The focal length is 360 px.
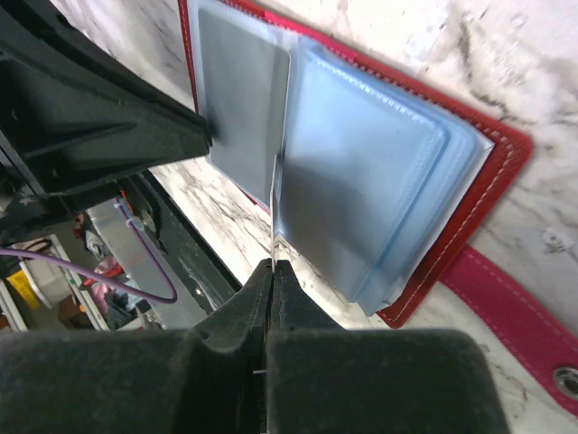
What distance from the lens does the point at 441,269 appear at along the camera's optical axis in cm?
12.7

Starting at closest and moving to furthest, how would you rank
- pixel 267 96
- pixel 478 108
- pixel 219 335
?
pixel 219 335 → pixel 478 108 → pixel 267 96

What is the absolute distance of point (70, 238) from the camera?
2377 millimetres

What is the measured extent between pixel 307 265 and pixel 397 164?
10.6 centimetres

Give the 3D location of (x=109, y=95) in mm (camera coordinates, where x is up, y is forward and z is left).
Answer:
(53, 149, 77)

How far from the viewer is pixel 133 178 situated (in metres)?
0.394

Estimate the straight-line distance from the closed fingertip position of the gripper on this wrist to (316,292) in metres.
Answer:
0.069

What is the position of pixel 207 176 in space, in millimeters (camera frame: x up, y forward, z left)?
(31, 253, 60)

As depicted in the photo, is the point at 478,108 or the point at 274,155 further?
the point at 274,155

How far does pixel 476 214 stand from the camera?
0.354 ft

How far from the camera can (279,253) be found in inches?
8.76

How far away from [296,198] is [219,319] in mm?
87

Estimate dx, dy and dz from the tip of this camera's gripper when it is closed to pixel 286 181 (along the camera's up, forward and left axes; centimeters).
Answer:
(3.7, 1.3, -0.4)

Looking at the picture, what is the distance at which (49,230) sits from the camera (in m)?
0.388

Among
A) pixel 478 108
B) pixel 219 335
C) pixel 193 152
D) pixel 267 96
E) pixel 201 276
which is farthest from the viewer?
pixel 201 276

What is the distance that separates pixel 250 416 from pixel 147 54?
239mm

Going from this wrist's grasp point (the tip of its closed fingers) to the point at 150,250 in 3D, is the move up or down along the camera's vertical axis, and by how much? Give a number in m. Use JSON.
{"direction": "down", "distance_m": 0.027}

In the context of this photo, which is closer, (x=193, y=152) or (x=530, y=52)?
(x=530, y=52)

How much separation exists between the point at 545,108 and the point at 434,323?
3.70 inches

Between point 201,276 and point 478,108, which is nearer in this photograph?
point 478,108

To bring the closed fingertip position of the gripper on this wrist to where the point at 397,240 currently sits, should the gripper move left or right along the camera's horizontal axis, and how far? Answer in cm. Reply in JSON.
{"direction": "right", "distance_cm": 4.4}

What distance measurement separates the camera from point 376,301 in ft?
0.494

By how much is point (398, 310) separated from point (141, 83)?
162 millimetres

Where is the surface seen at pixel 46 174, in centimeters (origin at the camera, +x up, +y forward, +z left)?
(2.1, 16.3, 11.4)

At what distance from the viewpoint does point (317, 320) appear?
8.2 centimetres

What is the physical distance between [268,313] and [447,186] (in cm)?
6.4

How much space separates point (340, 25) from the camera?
11.6 cm
